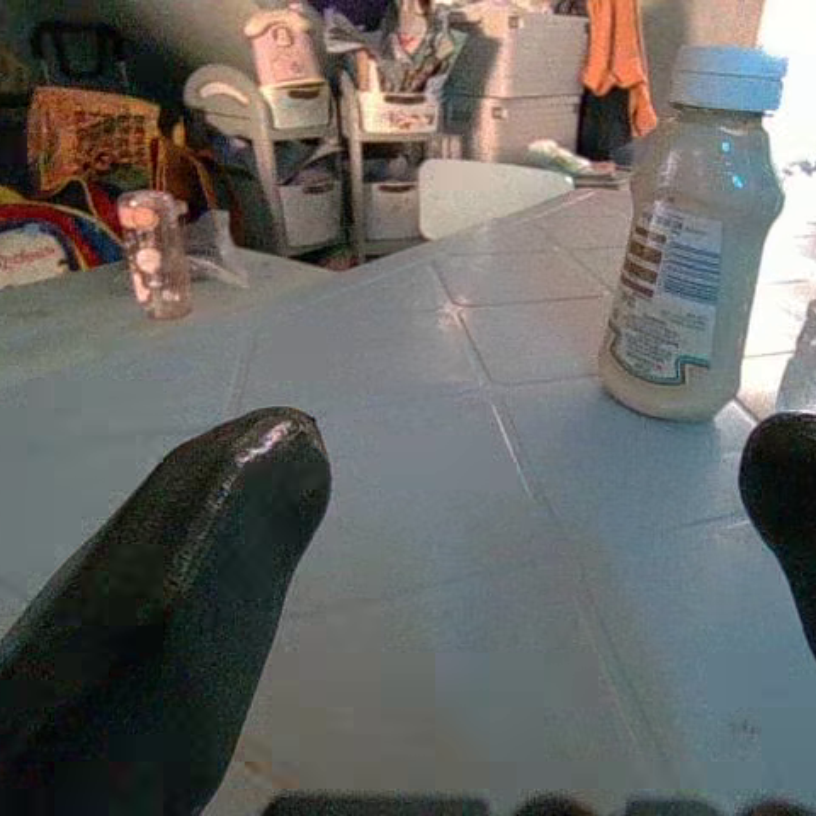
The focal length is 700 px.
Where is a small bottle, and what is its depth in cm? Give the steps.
Position in the image: (706, 187)
Edges: (665, 416), (735, 47)
Size in the image = sqrt((735 - 665)**2 + (416 - 47)**2) = 376 px
Real size ~ 13.4 cm
Distance = focal length * real size / size in the image = 700 * 13.4 / 376 = 24.9 cm
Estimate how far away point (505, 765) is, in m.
0.147
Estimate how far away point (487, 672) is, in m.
0.168
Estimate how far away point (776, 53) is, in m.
0.234
